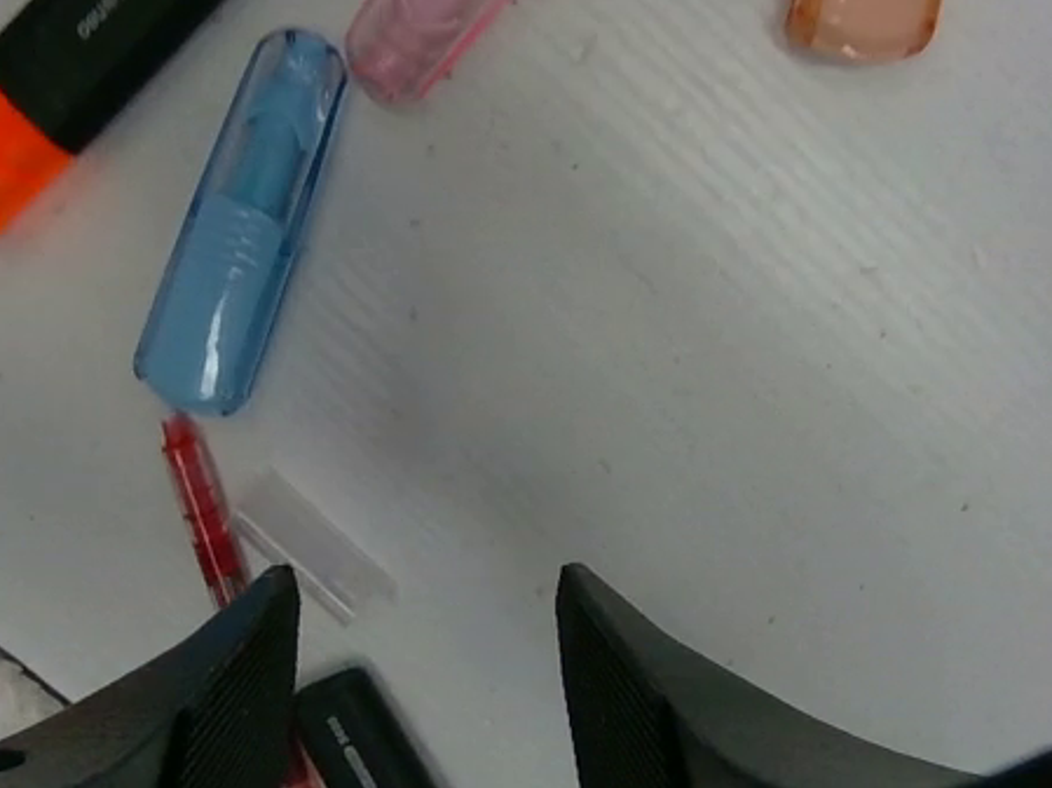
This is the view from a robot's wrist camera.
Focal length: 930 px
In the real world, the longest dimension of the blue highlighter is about 8 cm.
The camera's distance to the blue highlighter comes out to 20 cm.
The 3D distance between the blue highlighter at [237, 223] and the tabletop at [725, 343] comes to 11 cm.
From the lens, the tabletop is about 21 cm away.
